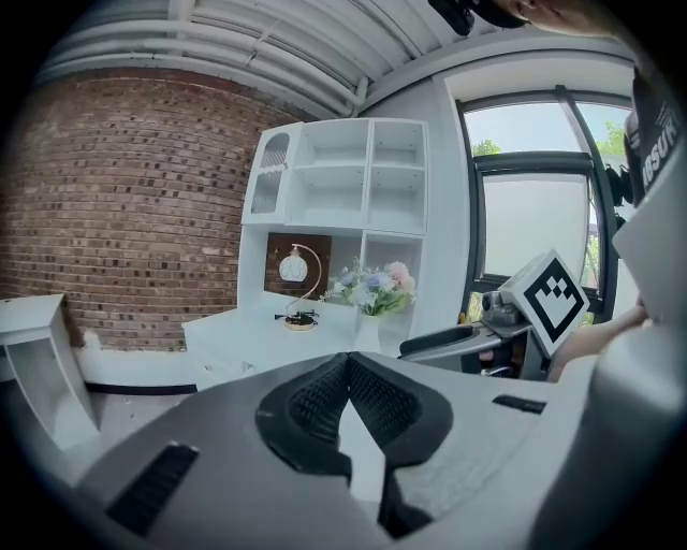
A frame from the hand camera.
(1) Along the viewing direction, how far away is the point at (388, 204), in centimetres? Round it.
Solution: about 92 cm
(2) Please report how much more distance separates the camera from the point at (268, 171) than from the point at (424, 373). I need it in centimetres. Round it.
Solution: about 72 cm
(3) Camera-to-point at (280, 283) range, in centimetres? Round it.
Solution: about 128 cm
